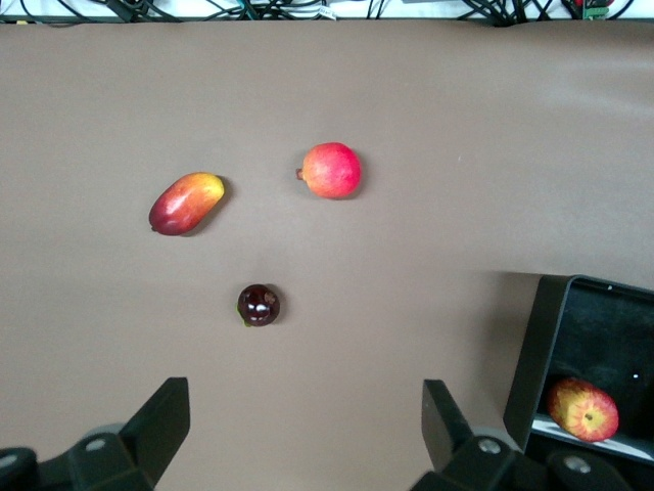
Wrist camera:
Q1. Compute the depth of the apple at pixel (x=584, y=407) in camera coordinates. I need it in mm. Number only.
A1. 481

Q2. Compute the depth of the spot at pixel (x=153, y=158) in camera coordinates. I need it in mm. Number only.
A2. 615

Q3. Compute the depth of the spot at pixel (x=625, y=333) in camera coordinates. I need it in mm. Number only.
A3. 530

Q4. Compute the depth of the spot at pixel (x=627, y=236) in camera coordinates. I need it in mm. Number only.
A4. 527

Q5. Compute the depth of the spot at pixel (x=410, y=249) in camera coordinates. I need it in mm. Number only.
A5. 567

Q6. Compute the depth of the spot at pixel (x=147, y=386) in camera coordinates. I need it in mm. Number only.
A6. 633

